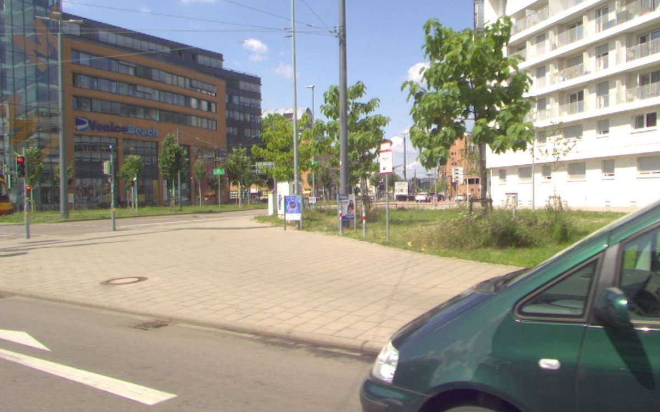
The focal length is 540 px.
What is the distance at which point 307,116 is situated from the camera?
31787 mm

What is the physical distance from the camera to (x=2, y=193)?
43.6 m

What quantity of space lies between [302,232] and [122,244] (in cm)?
566

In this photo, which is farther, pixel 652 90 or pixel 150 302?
pixel 652 90

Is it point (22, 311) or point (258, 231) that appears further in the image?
point (258, 231)

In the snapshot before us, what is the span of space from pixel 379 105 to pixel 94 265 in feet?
45.8

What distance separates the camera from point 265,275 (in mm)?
10041

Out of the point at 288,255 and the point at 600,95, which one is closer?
the point at 288,255

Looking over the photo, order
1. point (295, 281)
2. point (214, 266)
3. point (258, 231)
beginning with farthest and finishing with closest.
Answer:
point (258, 231)
point (214, 266)
point (295, 281)

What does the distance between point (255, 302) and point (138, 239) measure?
483 inches

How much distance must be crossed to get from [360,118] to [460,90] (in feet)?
34.9

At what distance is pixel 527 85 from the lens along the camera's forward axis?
13.9m

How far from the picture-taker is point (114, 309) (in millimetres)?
8182

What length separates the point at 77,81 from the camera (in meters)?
82.7

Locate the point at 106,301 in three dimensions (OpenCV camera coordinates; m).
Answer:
(-3.31, 1.38, 8.46)

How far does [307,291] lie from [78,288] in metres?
4.10

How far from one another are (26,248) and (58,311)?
1026cm

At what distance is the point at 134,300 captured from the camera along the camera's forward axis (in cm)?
848

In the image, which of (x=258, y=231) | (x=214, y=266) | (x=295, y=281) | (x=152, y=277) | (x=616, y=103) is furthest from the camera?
(x=616, y=103)

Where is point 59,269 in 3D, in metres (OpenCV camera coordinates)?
(-5.64, 1.27, 11.99)

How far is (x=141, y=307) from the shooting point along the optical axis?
8000 mm

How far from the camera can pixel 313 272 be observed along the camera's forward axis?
10.1 m

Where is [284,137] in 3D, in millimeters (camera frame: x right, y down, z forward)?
(-2645, -3880, 32458)
